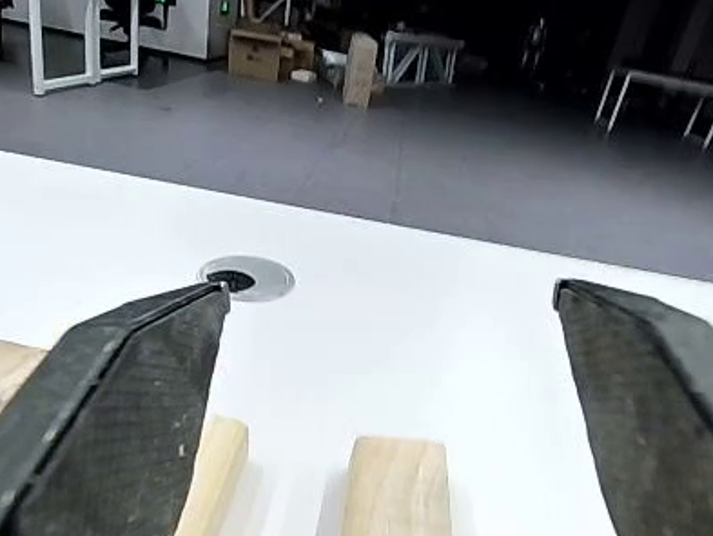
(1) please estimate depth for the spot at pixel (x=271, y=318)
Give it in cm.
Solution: 30.4 centimetres
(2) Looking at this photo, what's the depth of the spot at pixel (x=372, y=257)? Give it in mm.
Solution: 392 millimetres
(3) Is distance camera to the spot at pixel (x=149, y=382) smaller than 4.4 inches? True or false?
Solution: true
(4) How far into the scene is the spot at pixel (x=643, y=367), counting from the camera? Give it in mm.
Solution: 69 millimetres
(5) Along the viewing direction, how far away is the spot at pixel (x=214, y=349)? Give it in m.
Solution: 0.099 metres
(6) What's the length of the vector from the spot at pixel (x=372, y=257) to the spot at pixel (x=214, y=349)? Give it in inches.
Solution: 11.7 inches
